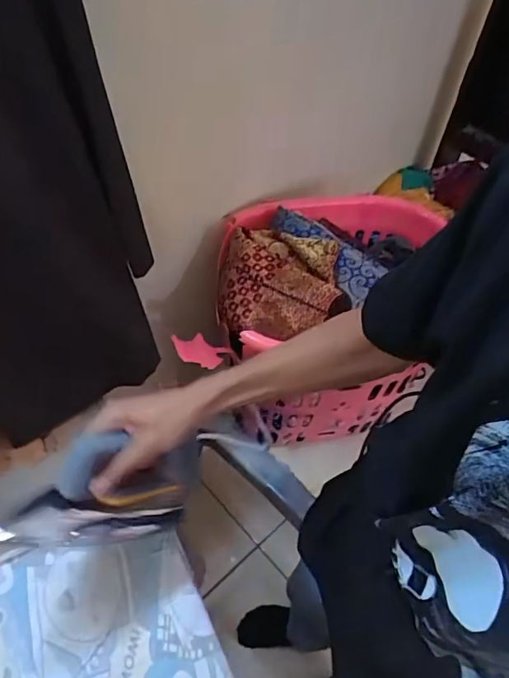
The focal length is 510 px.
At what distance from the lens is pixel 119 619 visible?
59.2 cm

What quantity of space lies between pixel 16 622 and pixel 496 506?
0.560 meters

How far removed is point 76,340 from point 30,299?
77 millimetres

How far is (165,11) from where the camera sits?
12.54 inches

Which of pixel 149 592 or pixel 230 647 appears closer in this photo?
pixel 149 592

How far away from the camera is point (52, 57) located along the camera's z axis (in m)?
0.504

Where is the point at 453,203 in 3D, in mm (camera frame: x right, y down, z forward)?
(477, -325, 1229)

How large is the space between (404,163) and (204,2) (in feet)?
3.364

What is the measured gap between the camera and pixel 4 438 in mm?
692

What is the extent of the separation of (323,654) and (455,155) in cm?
127.6

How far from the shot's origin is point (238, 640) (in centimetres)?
131.0

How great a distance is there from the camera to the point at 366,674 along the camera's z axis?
1.659 ft

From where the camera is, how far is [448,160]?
1.203 meters

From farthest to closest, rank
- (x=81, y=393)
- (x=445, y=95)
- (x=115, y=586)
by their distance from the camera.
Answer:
(x=445, y=95) > (x=81, y=393) > (x=115, y=586)

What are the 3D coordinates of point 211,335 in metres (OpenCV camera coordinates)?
(-0.087, -0.007, 1.032)

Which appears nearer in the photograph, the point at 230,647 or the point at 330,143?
the point at 330,143

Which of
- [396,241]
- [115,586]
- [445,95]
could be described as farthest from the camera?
[445,95]

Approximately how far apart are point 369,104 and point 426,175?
29.8cm

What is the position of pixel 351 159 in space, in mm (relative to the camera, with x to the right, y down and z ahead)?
(212, -394, 1121)

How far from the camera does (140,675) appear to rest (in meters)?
0.561

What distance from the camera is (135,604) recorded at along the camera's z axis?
1.971ft

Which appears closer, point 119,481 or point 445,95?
point 119,481

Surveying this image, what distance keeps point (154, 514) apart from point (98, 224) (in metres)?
0.362
